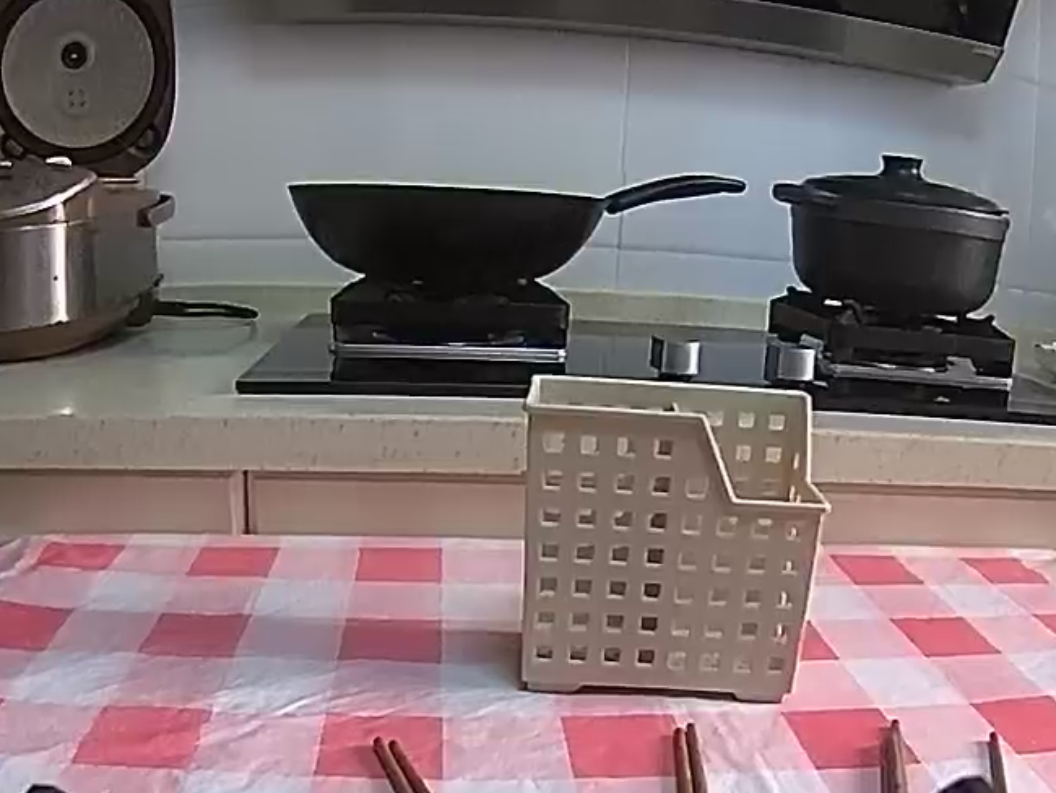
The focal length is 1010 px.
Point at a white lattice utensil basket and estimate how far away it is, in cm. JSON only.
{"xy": [671, 511], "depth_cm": 46.8}
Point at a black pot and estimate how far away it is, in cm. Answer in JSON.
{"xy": [897, 239], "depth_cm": 87.6}
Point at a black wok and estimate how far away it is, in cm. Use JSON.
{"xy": [473, 239], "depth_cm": 85.0}
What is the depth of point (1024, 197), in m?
1.247
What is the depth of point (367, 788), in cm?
41.2
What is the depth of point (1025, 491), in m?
0.730
